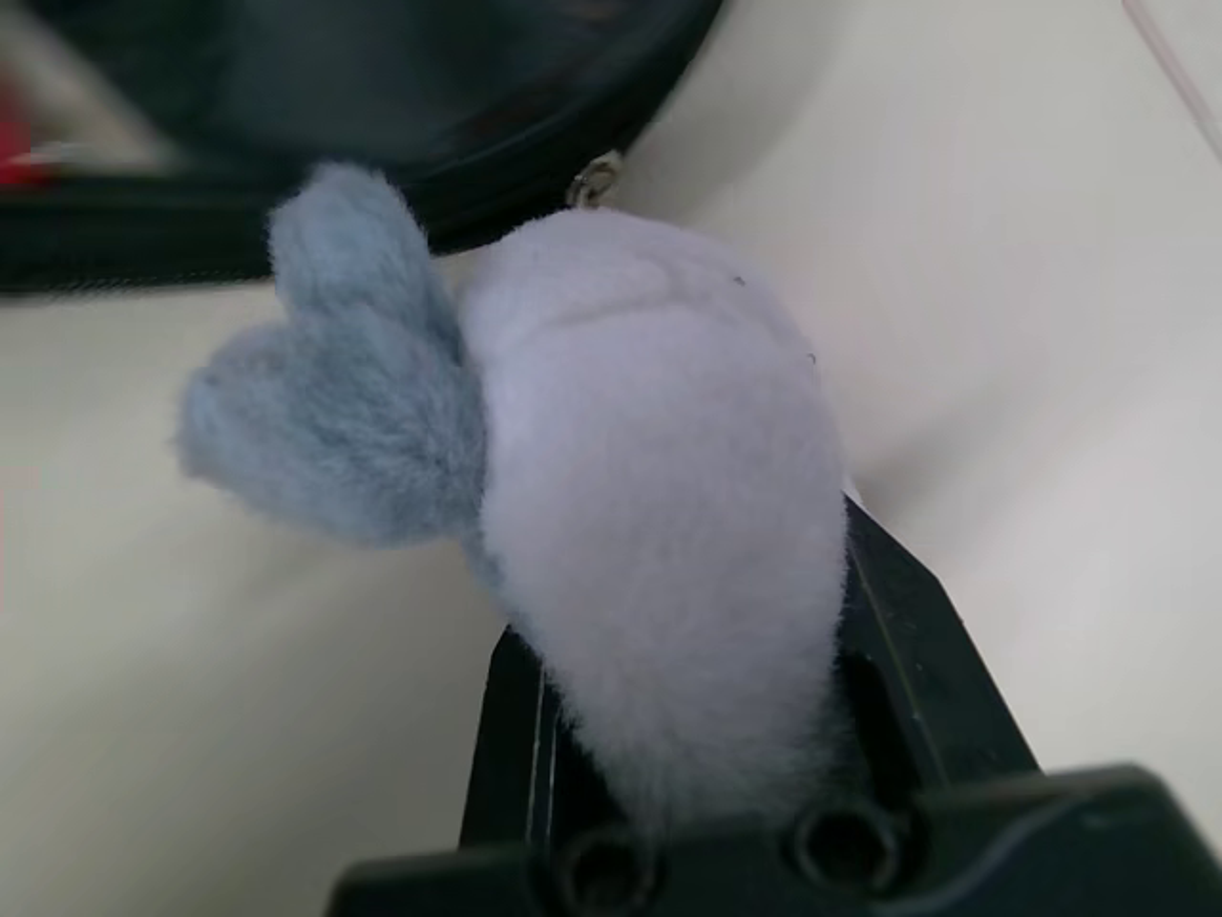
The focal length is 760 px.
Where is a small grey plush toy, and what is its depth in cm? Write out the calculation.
Location: (613, 421)
Opposite edges: (274, 216), (833, 657)
Size in the image = √((833 - 274)² + (657 - 216)²) = 712 px
Real size ≈ 6.0 cm
Distance = focal length × real size / size in the image = 760 × 6.0 / 712 = 6.4 cm
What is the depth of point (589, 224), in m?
0.08
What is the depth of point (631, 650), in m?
0.06
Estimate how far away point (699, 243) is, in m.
0.08
